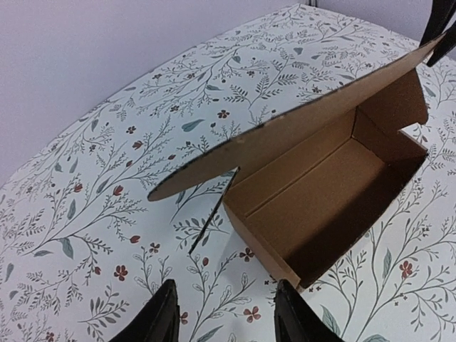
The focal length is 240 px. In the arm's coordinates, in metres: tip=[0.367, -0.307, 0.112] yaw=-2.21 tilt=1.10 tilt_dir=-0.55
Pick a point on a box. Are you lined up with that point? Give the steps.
Box: at (322, 169)
Going straight down, the gripper lands at: (248, 309)
Error right in the picture ~ 0.085 m
Error up in the picture ~ 0.132 m
Picture right, in the arm's axes = (cos(yaw), sin(yaw)) = (cos(-2.21), sin(-2.21)) = (-0.597, -0.803)
Picture up, in the arm's axes = (-sin(yaw), cos(yaw)) = (0.803, -0.597)
Move = error right * picture right + error up * picture up = 0.085 * (-0.597, -0.803) + 0.132 * (0.803, -0.597) = (0.055, -0.147) m
Target = tip + move = (0.367, -0.307) + (0.055, -0.147) = (0.422, -0.454) m
Distance to move = sqrt(0.055**2 + (-0.147)**2) = 0.157 m
Lined up (within 0.02 m)? 0.157 >= 0.02, so no
